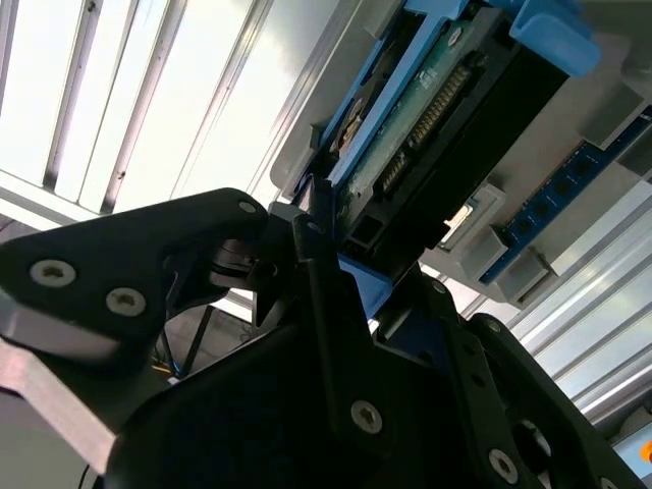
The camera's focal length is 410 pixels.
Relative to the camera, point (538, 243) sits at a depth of twenty-eight centimetres.
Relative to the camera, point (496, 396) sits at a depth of eight centimetres.
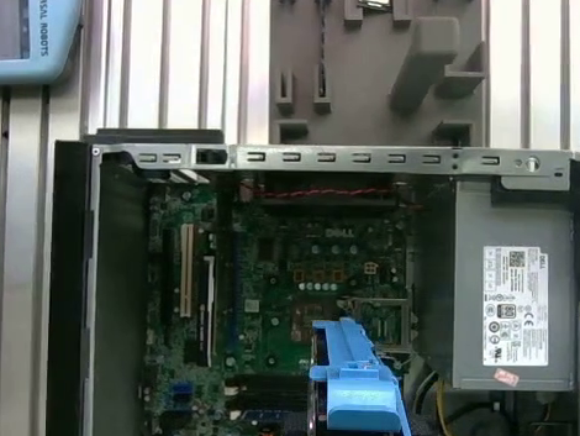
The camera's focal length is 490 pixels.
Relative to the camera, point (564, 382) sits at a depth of thirty centimetres.
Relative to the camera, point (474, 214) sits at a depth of thirty-one centimetres.
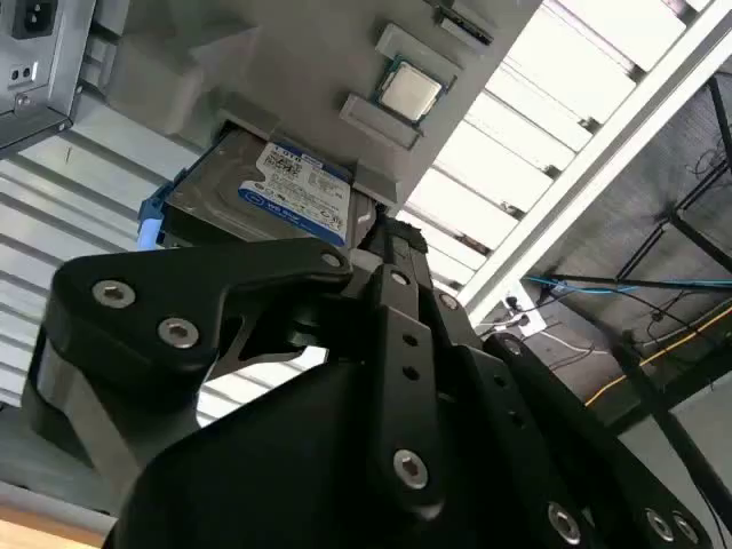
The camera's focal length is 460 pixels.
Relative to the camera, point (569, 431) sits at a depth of ten centimetres.
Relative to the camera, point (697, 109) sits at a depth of one hundred ten centimetres.
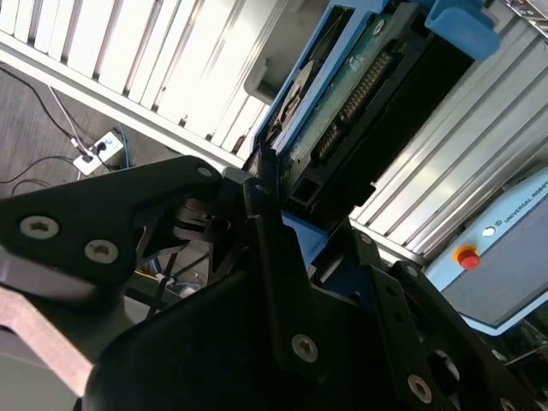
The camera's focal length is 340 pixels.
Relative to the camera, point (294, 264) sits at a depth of nine centimetres.
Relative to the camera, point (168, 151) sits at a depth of one hundred thirty-nine centimetres.
